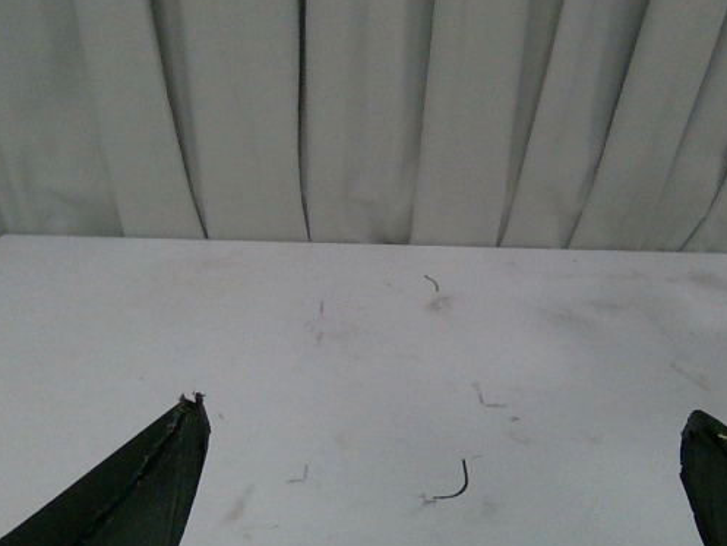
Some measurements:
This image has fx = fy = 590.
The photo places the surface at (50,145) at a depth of 64.2 centimetres.
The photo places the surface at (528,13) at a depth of 54.2 centimetres.
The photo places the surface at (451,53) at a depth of 55.8 centimetres.
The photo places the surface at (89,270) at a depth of 64.6 centimetres.
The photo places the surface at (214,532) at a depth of 36.6 centimetres.
